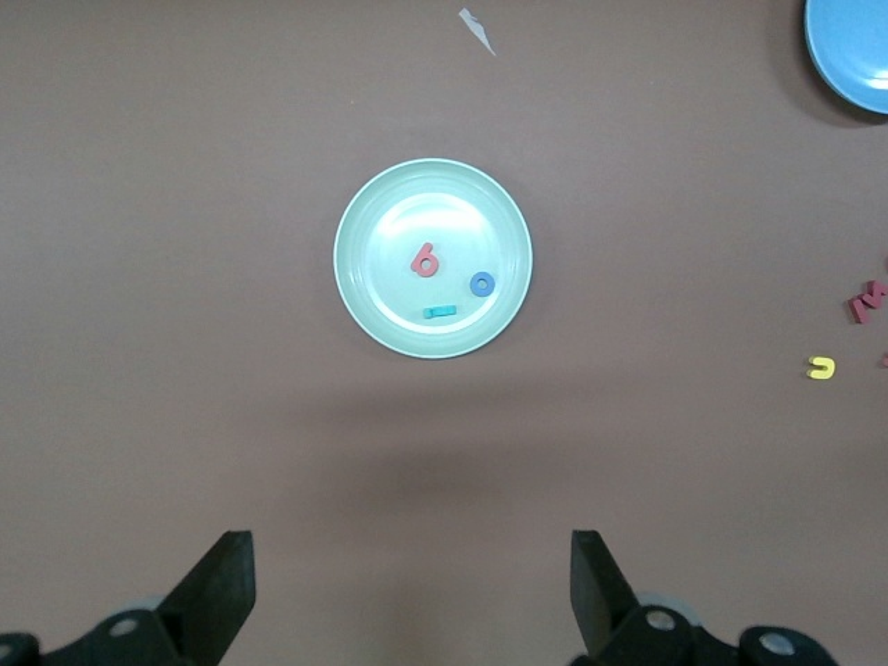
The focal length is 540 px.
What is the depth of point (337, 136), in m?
0.544
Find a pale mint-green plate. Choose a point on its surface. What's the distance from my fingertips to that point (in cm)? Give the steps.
Where the fingertips would meet: at (414, 542), depth ≈ 16.4 cm
Pale mint-green plate: at (439, 301), depth ≈ 55.8 cm
Forward = object depth - fingertip depth = 55.8 - 16.4 = 39.4 cm
Right of the fingertips ≈ 0.1 cm
Down from the fingertips ≈ -10.1 cm
Straight-line distance = √(forward² + right² + down²) = √(39.4² + 0.1² + (-10.1)²) = 40.7 cm
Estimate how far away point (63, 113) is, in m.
0.542
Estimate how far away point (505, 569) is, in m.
0.605
